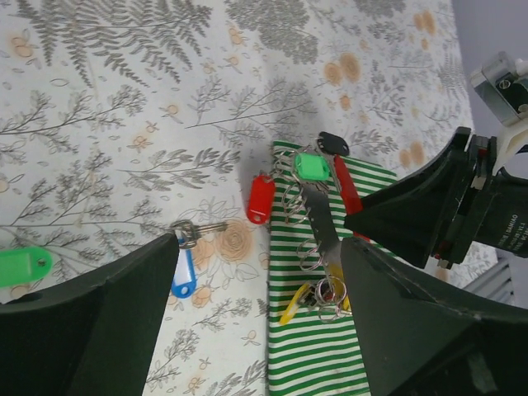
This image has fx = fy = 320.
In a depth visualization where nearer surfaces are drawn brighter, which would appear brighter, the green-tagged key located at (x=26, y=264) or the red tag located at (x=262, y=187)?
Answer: The green-tagged key.
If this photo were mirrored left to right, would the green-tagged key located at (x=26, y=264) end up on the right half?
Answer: Yes.
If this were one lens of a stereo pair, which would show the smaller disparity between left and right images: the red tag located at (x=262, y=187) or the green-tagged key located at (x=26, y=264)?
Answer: The red tag.
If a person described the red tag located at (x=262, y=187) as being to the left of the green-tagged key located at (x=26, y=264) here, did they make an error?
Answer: Yes.
